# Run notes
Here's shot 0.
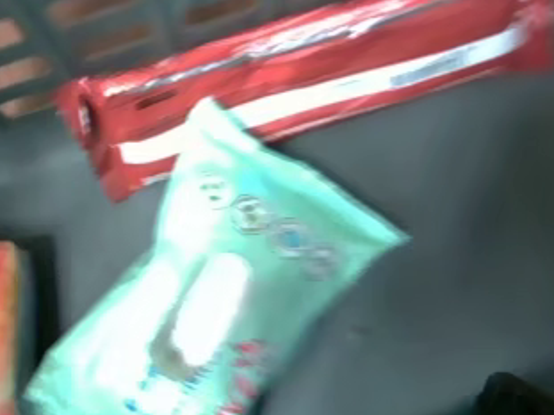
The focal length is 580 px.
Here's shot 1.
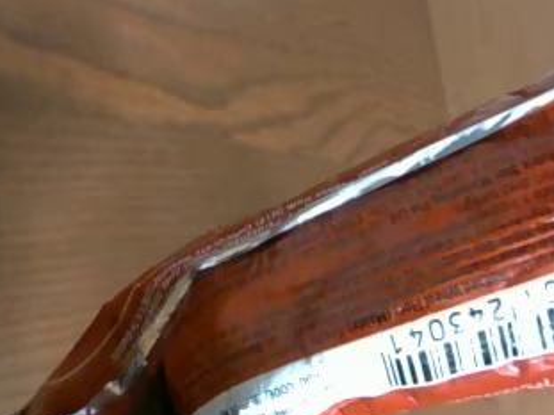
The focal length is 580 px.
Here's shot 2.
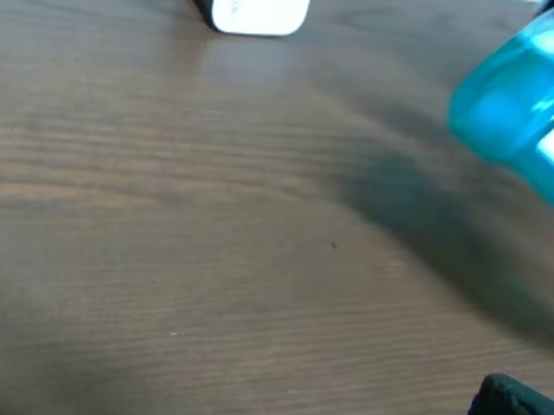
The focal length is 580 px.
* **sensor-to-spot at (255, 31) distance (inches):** 19.5
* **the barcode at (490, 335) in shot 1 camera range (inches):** 2.8
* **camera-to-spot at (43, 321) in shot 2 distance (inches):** 9.6
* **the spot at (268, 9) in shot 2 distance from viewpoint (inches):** 19.1
